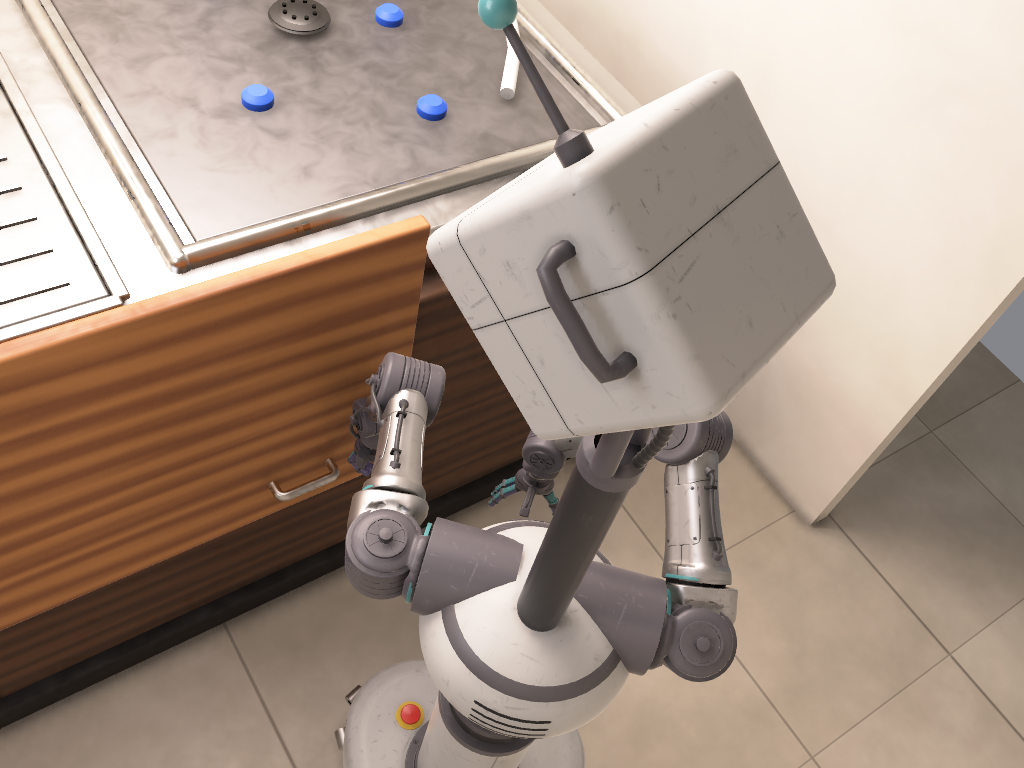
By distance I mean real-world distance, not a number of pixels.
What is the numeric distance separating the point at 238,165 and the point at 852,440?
1.39m

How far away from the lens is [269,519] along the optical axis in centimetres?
177.4

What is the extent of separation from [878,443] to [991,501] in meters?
0.64

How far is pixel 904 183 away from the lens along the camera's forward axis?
176.8 cm

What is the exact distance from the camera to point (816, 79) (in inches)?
72.85

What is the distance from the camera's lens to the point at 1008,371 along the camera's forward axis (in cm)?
276.5

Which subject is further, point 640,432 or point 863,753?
point 863,753

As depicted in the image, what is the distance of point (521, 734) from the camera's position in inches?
41.49

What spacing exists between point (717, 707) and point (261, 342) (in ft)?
4.14

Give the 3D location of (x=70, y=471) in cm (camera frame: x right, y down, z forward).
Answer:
(-58.6, 11.6, 128.8)

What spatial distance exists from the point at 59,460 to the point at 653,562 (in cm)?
133.2

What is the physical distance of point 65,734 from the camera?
5.765ft

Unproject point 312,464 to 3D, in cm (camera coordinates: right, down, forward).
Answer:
(-33.5, 13.5, 163.0)

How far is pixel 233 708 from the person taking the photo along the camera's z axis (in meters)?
1.84

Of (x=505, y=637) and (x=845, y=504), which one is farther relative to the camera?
(x=845, y=504)

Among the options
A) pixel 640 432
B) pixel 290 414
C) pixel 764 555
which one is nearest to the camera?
pixel 640 432

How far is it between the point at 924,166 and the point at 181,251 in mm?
1264

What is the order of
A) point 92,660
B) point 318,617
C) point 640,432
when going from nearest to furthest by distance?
1. point 640,432
2. point 92,660
3. point 318,617

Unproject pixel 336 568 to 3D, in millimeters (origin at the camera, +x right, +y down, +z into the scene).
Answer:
(-367, 386, 2030)

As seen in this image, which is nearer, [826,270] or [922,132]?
[826,270]

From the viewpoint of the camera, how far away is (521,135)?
5.439ft

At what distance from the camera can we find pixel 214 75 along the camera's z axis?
1611 millimetres

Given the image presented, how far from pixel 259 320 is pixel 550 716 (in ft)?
2.04
